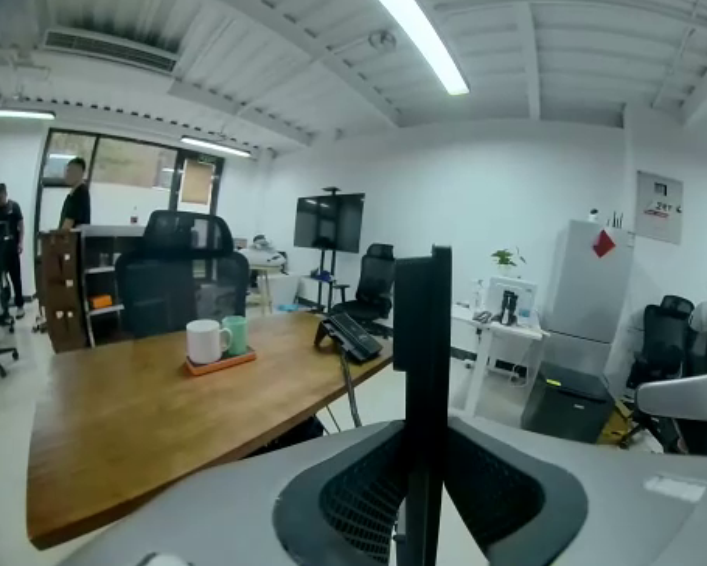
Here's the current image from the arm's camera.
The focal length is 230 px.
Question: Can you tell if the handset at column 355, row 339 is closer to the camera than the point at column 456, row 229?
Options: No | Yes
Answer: Yes

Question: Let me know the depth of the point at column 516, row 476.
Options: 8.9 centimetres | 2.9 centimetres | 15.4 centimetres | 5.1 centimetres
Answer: 5.1 centimetres

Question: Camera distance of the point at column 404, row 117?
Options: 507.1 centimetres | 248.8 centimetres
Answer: 248.8 centimetres

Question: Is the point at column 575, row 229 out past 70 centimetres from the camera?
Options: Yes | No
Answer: Yes

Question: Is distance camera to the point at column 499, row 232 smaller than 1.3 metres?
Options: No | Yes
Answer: No

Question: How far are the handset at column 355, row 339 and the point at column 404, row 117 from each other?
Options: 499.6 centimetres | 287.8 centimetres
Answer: 287.8 centimetres

